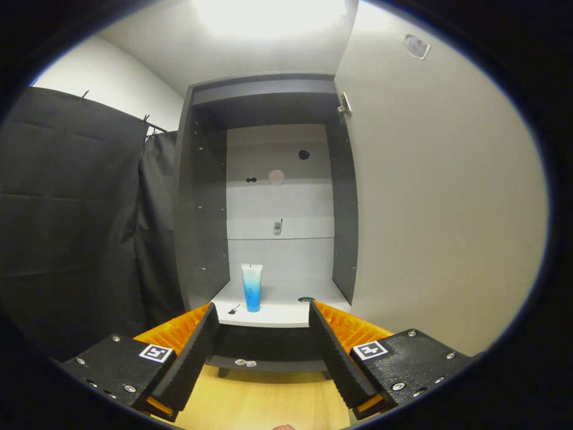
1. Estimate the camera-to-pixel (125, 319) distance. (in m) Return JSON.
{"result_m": 0.600}
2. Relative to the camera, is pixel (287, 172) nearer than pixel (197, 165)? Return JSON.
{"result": false}
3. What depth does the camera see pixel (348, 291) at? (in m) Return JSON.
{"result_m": 0.434}
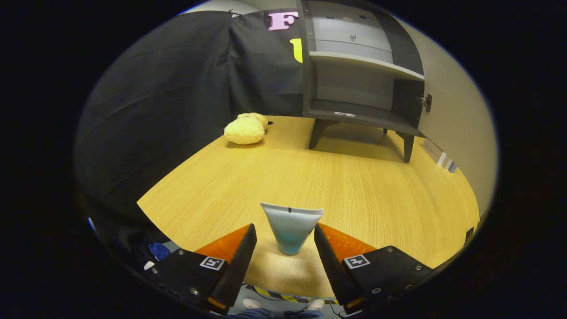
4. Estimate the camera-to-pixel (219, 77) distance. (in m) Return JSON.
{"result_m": 0.713}
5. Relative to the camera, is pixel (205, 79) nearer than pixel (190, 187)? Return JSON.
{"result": false}
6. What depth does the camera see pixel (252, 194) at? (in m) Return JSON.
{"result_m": 0.267}
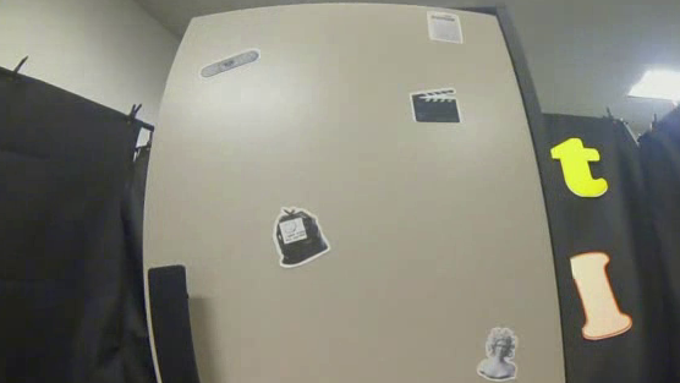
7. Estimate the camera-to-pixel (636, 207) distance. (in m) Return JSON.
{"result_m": 1.018}
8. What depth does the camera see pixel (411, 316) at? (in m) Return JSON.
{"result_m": 0.307}
